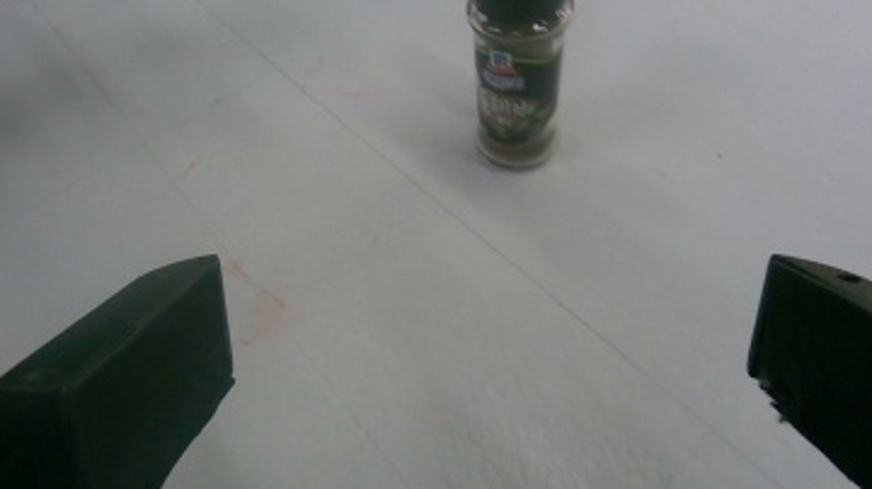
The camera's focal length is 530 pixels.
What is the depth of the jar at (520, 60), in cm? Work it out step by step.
Real size ≈ 3.6 cm
Edge pixels: (473, 60), (560, 60)
Size in the image = 560 − 473 = 87 px
Distance = focal length × real size / size in the image = 530 × 3.6 / 87 = 21.9 cm
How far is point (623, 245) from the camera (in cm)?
23.1
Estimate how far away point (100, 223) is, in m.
0.271
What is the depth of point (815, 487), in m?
0.171
